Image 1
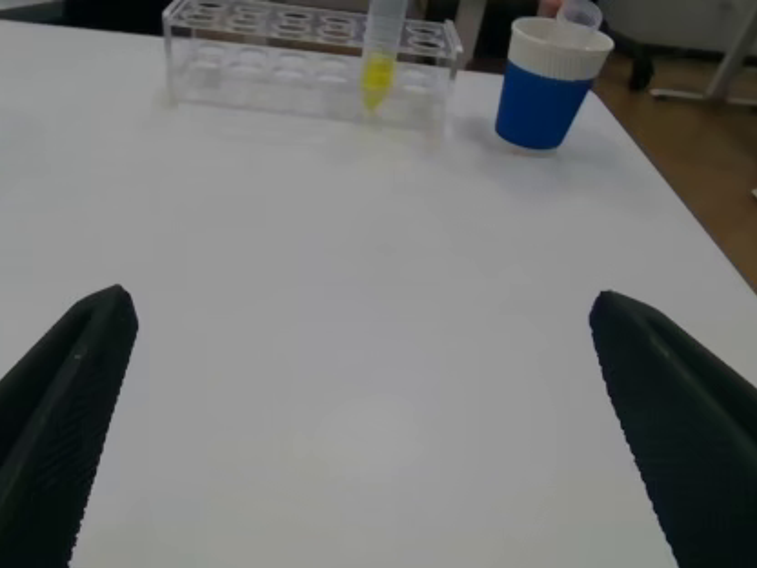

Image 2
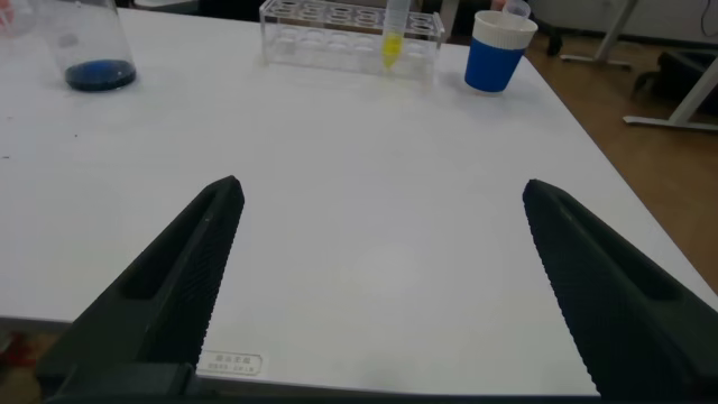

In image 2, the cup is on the right.
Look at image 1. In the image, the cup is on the right.
